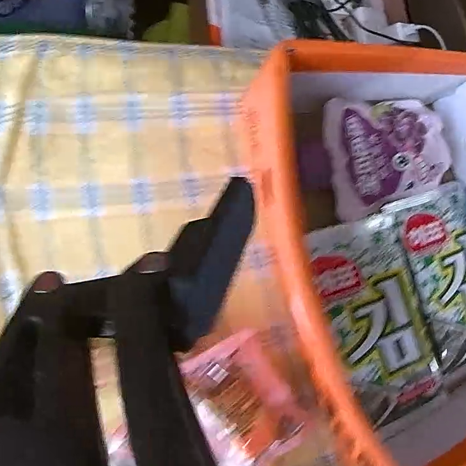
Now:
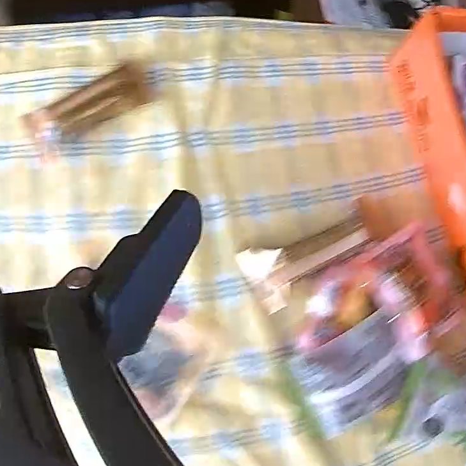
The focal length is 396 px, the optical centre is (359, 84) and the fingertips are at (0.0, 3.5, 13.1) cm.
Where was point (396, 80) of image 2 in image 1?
[246, 130]
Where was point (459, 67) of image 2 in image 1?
[335, 115]
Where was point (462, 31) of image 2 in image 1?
[337, 71]
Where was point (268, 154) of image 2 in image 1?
[69, 224]
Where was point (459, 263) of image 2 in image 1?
[307, 376]
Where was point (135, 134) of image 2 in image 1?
out of view
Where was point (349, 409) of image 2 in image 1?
out of view
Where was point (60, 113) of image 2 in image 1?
out of view
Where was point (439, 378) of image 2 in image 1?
out of view
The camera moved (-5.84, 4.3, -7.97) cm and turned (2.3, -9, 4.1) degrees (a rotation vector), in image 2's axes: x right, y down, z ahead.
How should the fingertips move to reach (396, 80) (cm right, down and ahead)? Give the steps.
In image 1: (246, 130)
Lens distortion: small
Corrected for the turn = (246, 130) rotated by (-2.3, 9, -4.1) degrees = (314, 150)
Disparity in x = 314 - 396 = -82 px
Pixels from centre = 314 - 359 = -45 px
Depth = (focal length * move right - pixels from centre * move ahead) / disparity = (396 * (-5.84) - (-45) * (-7.97)) / (-82) = (-2312.64 - 358.65) / (-82) = -2671.29 / (-82) = 32.6 cm
Right of the camera = (x - centre x) * depth / focal length = (396 - 359) * 32.6 / 396 = 3.0 cm
Down from the camera = (y - centre y) * depth / focal length = (80 - 84) * 32.6 / 396 = -0.3 cm
Offset = (right, down, depth) - fingertips = (3.0, -0.3, 32.6) - (0.0, 3.5, 13.1) = (3.0, -3.8, 19.5) cm
Between the fingers? no
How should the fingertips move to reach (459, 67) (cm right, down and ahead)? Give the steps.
In image 1: (335, 115)
Lens distortion: small
Corrected for the turn = (335, 115) rotated by (-2.3, 9, -4.1) degrees = (400, 131)
Disparity in y = 131 - 67 = 64 px
Pixels from centre = 131 - 84 = 47 px
Depth = (focal length * move down - pixels from centre * move ahead) / disparity = (396 * 4.3 - 47 * (-7.97)) / 64 = (1702.8 - (-374.59)) / 64 = 2077.39 / 64 = 32.5 cm
Right of the camera ≈ 8.5 cm
Down from the camera ≈ -1.4 cm
Offset = (right, down, depth) - fingertips = (8.5, -1.4, 32.5) - (0.0, 3.5, 13.1) = (8.5, -4.9, 19.4) cm
Between the fingers? no
